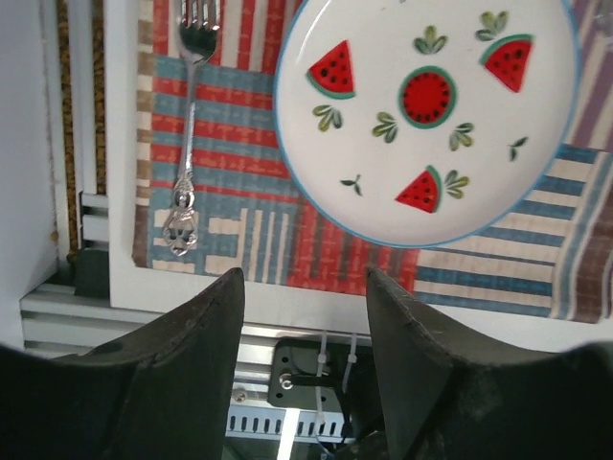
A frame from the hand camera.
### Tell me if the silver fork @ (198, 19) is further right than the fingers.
no

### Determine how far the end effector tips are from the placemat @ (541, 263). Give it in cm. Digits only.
26.1

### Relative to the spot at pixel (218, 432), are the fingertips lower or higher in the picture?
higher

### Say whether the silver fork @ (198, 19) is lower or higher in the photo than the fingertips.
higher

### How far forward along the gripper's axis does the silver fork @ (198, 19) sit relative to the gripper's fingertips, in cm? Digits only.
17.7

